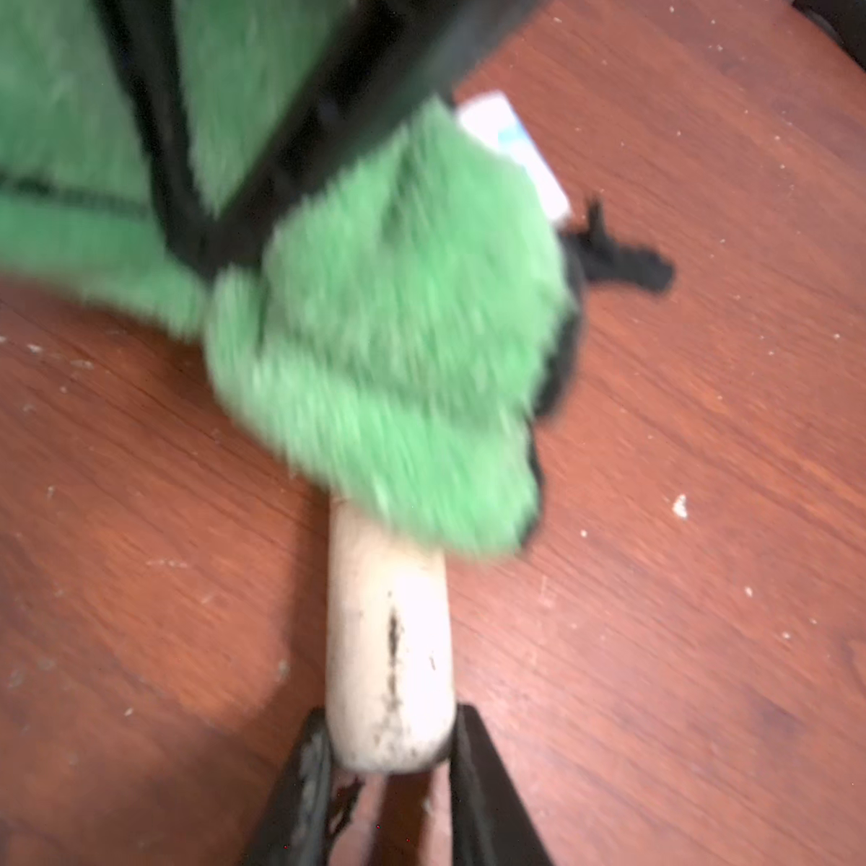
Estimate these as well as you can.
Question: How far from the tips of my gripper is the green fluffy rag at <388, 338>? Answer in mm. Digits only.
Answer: 69

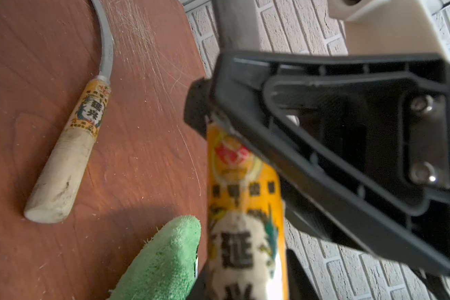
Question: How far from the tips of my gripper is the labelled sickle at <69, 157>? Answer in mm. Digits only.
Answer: 150

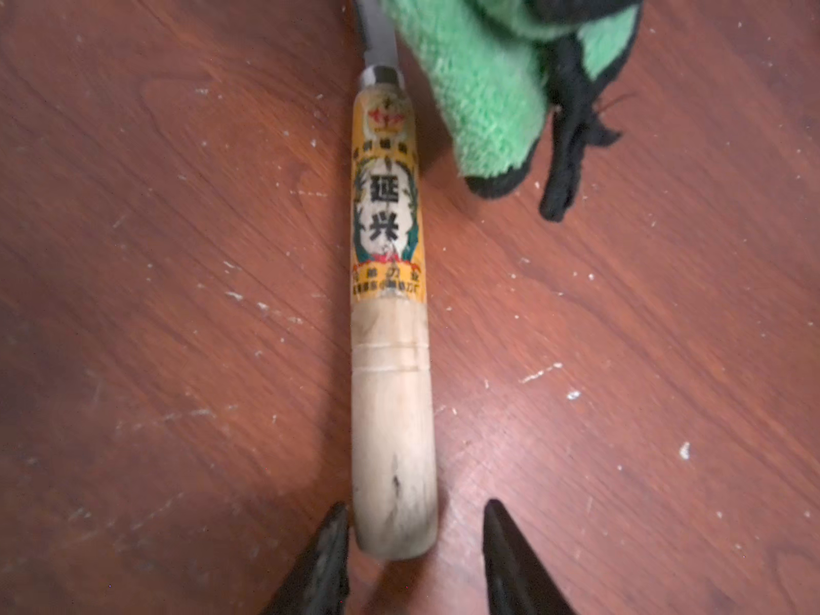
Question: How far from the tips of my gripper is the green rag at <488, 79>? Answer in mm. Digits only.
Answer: 103

